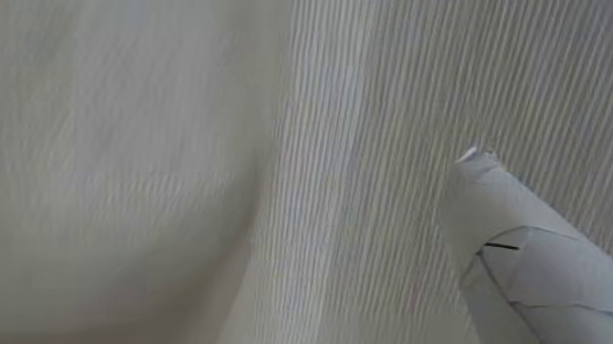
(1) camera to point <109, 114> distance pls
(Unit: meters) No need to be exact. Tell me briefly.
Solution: 0.14 meters, roughly.
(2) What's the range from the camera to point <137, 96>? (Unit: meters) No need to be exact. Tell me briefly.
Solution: 0.15 meters from the camera.
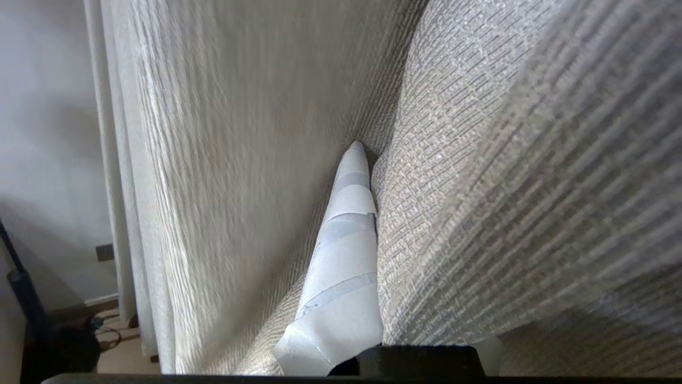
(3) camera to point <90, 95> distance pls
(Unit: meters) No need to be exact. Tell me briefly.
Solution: 0.88 meters, roughly.
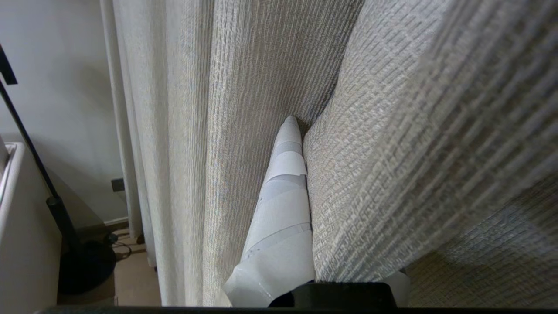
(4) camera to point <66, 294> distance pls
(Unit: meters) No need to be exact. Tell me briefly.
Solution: 1.07 meters, roughly.
